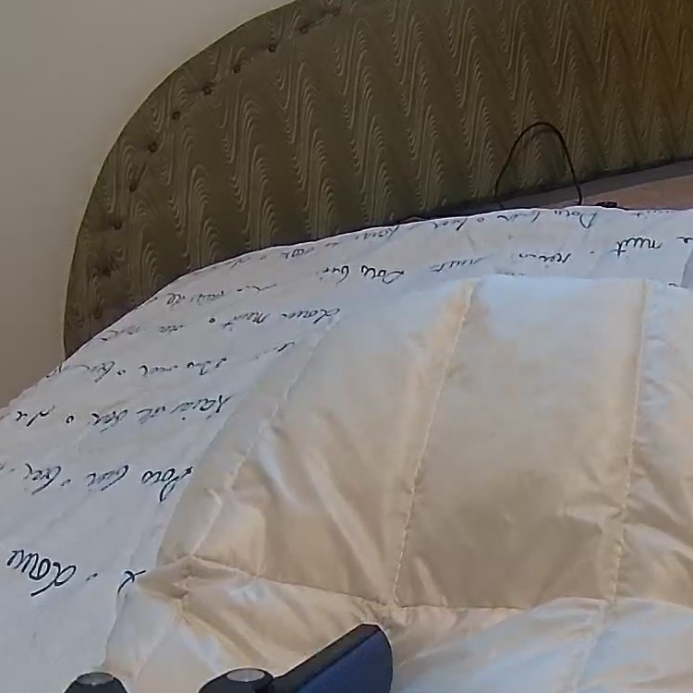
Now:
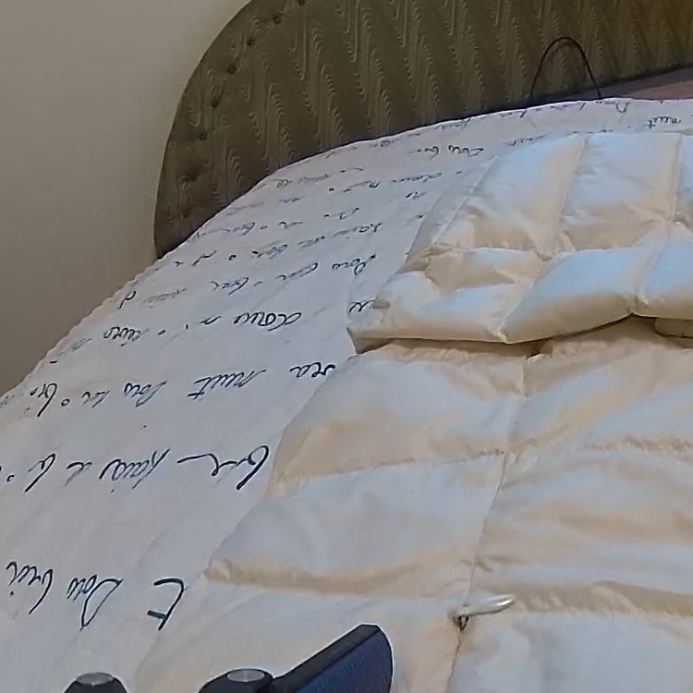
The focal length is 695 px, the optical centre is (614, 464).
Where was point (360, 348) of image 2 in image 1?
out of view
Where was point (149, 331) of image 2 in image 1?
out of view
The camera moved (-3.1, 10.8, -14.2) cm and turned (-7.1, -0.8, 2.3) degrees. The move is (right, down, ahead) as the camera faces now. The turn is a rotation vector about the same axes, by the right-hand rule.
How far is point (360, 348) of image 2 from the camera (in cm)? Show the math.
In image 1: out of view, so can't triangulate
Estimated depth: about 27.6 cm
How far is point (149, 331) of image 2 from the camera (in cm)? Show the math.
In image 1: out of view, so can't triangulate
Estimated depth: about 37.0 cm
